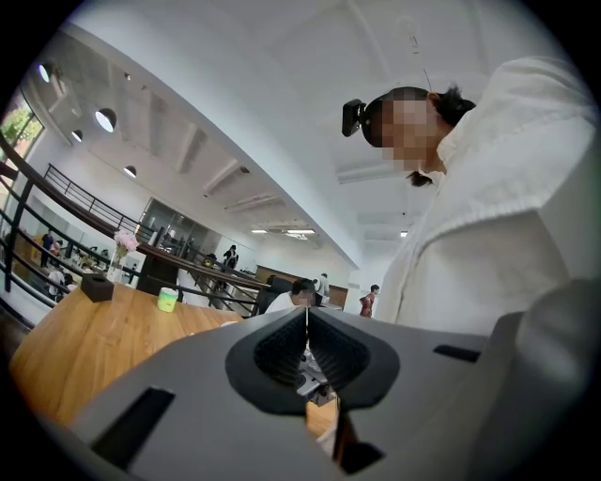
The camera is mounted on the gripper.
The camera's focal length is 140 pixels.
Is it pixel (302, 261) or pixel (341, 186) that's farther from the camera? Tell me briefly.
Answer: Given pixel (302, 261) and pixel (341, 186), the farther one from the lens is pixel (302, 261).
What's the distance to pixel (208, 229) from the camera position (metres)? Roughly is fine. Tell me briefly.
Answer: The depth of pixel (208, 229) is 5.9 m.
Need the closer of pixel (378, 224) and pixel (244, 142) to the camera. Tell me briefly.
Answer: Weighing pixel (378, 224) against pixel (244, 142) for camera distance, the nearer is pixel (244, 142).
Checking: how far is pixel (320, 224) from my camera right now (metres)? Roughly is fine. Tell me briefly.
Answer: Along the camera's viewing axis, pixel (320, 224) is 2.4 m out.
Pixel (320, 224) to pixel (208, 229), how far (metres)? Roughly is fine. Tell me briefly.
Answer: distance from pixel (320, 224) to pixel (208, 229) is roughly 5.9 m
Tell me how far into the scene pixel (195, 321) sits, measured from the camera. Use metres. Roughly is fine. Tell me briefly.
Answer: The z-distance from the camera to pixel (195, 321) is 0.6 m.
